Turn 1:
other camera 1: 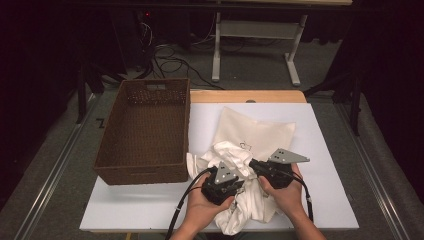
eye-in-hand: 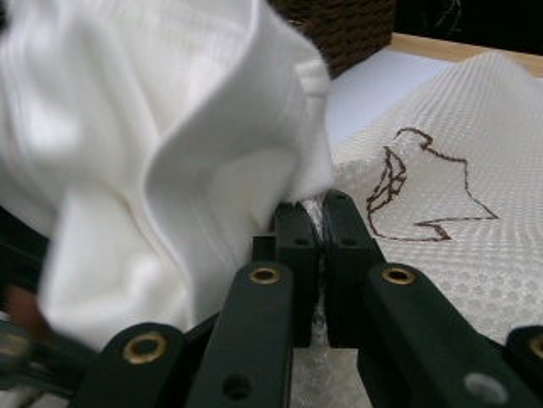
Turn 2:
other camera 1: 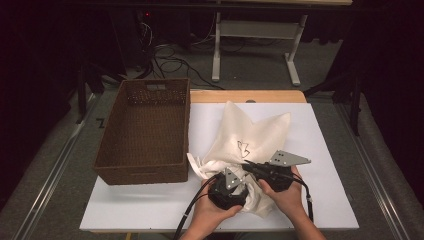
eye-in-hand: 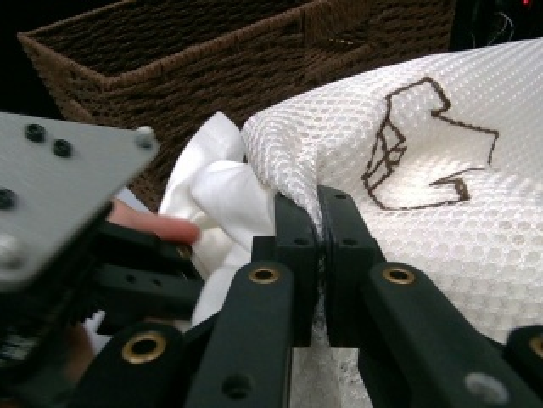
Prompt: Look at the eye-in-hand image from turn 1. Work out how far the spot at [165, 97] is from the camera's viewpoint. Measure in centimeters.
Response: approx. 9.2 centimeters

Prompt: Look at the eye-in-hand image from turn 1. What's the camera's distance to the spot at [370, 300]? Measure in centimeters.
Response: approx. 6.6 centimeters

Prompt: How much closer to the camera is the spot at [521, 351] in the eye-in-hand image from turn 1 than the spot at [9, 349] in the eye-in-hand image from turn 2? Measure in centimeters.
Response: 5.1 centimeters

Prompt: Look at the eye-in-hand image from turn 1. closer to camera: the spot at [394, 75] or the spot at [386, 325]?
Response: the spot at [386, 325]

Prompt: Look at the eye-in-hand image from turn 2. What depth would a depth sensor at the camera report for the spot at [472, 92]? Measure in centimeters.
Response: approx. 15.9 centimeters

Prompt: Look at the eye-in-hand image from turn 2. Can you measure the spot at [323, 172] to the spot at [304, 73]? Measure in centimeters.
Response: approx. 18.9 centimeters

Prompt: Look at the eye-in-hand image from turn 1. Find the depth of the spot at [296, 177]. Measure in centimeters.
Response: approx. 10.3 centimeters

